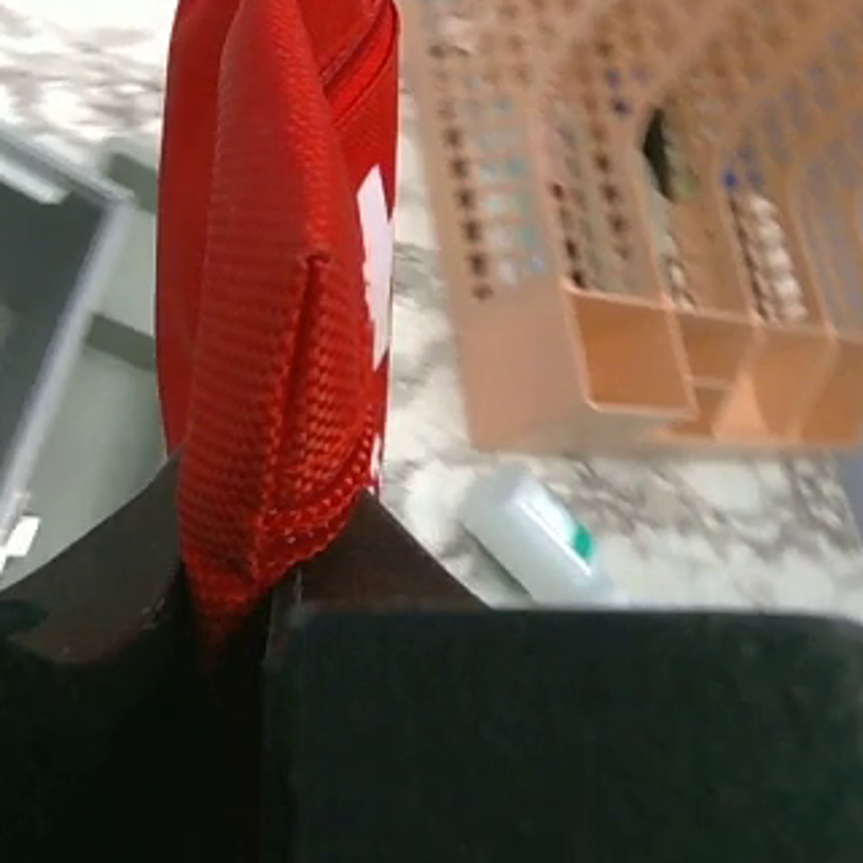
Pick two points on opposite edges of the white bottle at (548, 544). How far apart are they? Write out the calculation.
Physical size ≈ 4.3 cm
Edges: (514, 579), (573, 520)
Size in pixels = √((573 − 514)² + (579 − 520)²) = 83 px
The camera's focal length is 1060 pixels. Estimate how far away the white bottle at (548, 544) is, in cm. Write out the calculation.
Depth = focal length × physical size ÷ size in pixels = 1060 × 4.3 ÷ 83 = 54.9 cm
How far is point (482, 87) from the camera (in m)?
0.615
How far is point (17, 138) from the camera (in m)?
0.359
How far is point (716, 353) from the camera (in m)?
0.623
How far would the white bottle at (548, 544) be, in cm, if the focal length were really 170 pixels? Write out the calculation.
Depth = focal length × physical size ÷ size in pixels = 170 × 4.3 ÷ 83 = 8.8 cm
